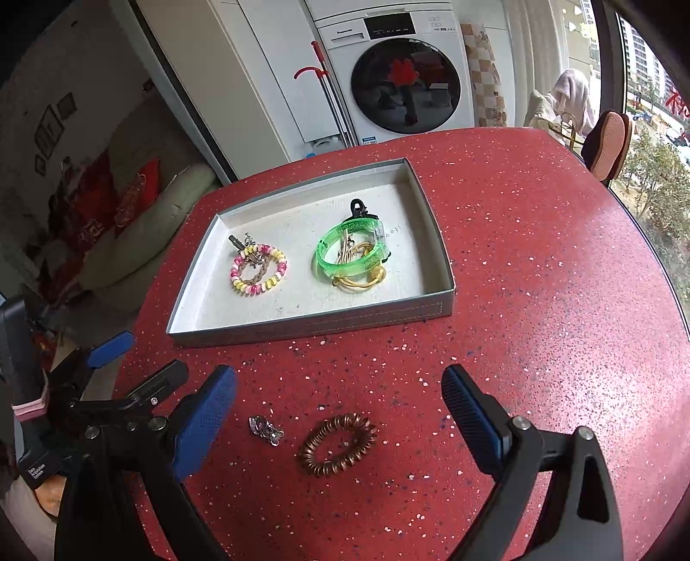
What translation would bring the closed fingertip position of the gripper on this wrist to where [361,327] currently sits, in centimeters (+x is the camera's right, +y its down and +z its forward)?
(1.9, -0.9, 9.1)

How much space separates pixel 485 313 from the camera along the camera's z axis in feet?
0.639

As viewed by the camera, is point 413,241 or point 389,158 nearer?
point 413,241

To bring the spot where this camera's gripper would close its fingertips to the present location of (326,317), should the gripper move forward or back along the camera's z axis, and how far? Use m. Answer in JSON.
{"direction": "forward", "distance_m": 0.076}

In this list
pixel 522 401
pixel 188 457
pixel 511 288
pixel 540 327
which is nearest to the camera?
pixel 188 457

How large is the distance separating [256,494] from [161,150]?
163.4 centimetres

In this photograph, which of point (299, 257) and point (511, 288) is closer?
point (511, 288)

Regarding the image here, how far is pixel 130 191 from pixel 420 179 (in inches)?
59.64

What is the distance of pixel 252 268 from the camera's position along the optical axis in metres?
0.311

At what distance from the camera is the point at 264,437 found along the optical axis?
189 millimetres

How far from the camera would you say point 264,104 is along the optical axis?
783 mm

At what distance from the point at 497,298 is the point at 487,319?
24 millimetres

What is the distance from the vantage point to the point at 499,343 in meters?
0.178

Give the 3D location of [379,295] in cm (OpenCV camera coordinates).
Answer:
(3.7, 0.1, 23.5)

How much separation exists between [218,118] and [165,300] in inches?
33.60

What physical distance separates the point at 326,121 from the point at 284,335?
1236 millimetres

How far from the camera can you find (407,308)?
194 mm

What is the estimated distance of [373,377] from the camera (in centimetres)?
19.7

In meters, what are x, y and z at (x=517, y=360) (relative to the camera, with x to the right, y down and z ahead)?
(0.138, 0.050, 0.165)

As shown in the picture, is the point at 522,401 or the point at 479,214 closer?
the point at 522,401

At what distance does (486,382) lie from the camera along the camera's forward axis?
0.165 metres

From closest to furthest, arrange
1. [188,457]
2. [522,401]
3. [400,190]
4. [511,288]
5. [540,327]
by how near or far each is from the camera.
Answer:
[188,457] → [522,401] → [540,327] → [511,288] → [400,190]

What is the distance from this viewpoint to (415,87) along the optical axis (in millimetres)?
870

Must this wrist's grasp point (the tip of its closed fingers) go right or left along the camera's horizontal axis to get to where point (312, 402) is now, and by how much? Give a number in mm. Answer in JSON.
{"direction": "left", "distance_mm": 21}

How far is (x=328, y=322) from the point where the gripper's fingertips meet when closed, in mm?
84

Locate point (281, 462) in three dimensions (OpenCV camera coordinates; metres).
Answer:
(-0.044, 0.133, 0.177)
